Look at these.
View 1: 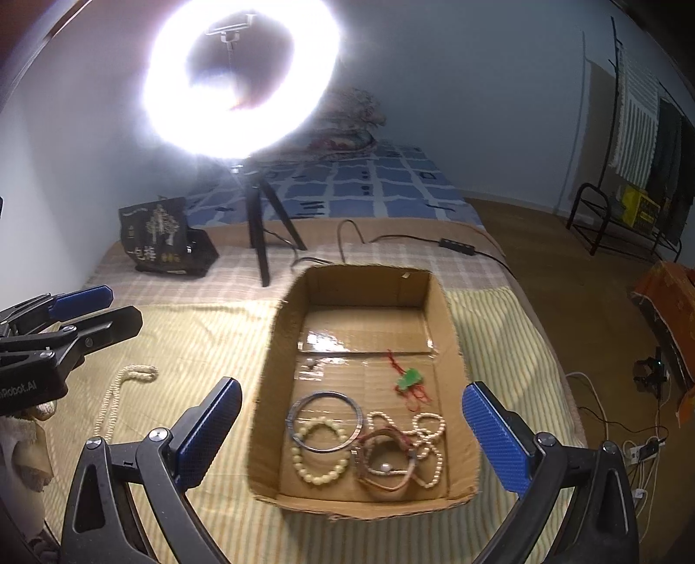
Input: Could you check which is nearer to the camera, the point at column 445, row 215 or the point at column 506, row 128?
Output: The point at column 445, row 215.
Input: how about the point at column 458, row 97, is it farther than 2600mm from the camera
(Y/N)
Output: N.
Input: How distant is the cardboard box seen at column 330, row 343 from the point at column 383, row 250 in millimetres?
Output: 224mm.
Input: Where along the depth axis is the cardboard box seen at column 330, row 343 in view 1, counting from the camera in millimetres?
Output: 315mm.
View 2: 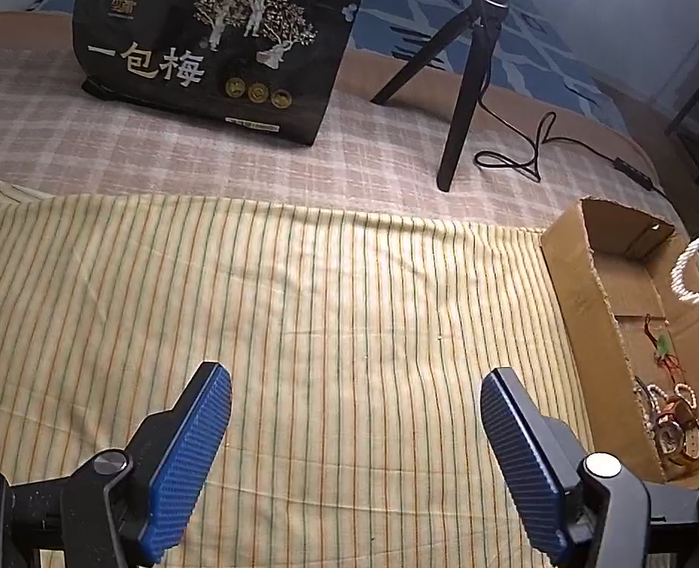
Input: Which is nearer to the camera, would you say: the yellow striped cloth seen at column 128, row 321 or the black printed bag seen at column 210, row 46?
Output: The yellow striped cloth.
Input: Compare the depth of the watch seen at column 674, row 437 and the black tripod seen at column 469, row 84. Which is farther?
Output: The black tripod.
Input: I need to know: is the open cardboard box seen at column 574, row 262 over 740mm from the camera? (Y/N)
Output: N.
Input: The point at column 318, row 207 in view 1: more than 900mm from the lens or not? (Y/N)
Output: N.
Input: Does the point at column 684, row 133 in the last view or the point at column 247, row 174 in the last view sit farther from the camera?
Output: The point at column 684, row 133 in the last view.
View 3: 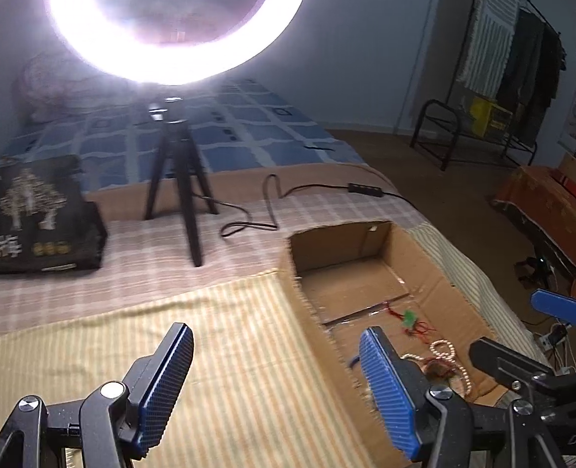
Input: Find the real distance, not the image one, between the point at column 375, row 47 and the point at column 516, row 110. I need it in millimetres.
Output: 1267mm.
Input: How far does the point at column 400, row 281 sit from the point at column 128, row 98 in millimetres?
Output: 1011mm.
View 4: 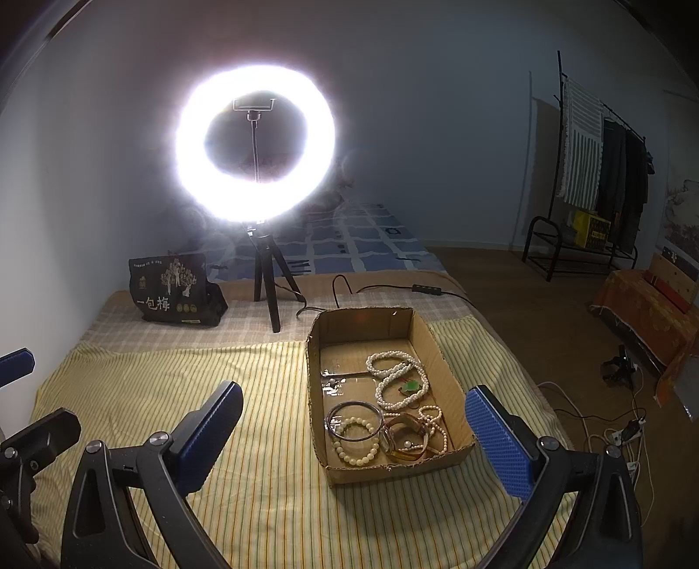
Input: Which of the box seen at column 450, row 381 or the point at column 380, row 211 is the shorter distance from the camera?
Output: The box seen at column 450, row 381.
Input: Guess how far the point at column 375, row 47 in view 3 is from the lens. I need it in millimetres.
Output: 1645mm.
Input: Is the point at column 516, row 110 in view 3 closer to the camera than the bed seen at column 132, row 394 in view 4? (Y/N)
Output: N.
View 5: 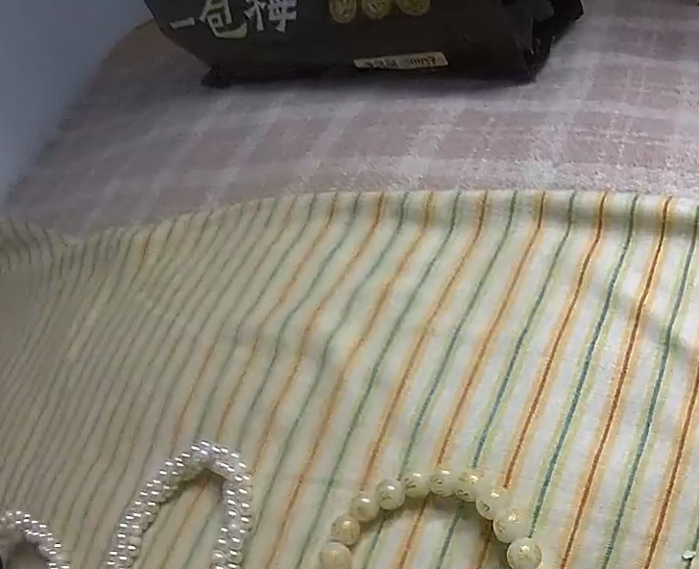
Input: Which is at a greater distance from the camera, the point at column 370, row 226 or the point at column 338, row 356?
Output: The point at column 370, row 226.
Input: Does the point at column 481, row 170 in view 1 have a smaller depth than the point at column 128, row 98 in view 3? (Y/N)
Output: N.
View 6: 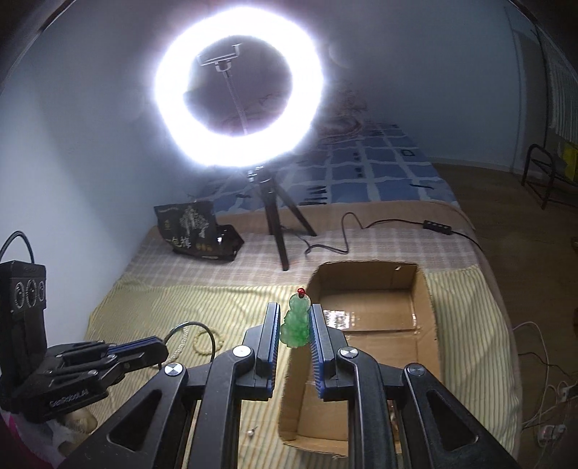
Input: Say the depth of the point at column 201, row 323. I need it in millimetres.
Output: 389mm.
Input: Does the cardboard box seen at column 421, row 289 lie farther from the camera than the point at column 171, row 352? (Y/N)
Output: N.
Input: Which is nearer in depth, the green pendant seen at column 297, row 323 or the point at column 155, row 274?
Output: The green pendant seen at column 297, row 323.
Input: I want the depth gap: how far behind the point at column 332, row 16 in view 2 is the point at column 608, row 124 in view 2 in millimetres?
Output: 376mm.
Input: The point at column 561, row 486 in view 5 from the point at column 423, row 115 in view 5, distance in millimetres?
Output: 169mm.
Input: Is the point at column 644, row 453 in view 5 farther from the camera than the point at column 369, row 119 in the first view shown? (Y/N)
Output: N.
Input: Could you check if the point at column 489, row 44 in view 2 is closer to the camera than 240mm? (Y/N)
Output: N.
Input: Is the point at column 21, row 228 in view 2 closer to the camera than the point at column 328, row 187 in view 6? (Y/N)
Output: Y.
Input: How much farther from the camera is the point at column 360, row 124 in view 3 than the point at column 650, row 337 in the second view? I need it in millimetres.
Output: 1621mm.
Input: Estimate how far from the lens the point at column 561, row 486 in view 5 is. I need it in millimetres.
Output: 124mm.
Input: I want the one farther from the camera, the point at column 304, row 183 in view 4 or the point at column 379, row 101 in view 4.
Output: The point at column 379, row 101 in view 4.
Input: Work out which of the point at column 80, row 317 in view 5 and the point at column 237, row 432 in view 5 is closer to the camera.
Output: The point at column 237, row 432 in view 5.
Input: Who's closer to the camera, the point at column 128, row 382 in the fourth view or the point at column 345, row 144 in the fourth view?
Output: The point at column 128, row 382 in the fourth view.
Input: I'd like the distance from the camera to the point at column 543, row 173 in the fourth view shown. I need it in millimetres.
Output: 1604mm.
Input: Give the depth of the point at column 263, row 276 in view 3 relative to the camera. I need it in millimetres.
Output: 374mm.
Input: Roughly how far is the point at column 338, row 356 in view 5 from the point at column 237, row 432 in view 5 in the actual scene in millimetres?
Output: 39mm.
